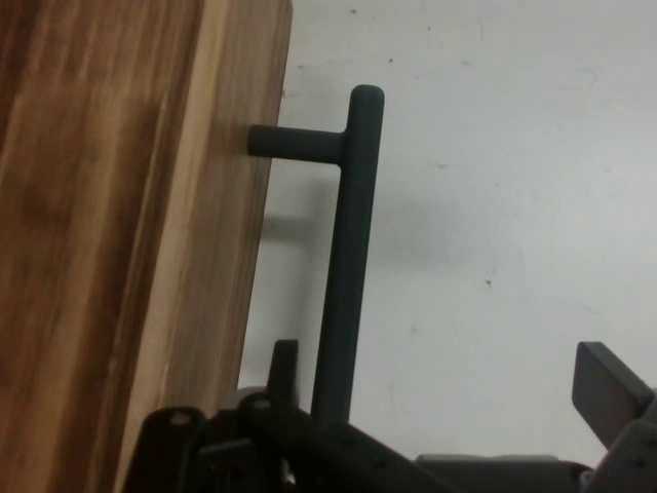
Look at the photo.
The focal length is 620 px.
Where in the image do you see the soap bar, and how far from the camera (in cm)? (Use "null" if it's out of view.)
null
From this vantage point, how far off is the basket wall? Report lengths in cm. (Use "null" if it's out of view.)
null
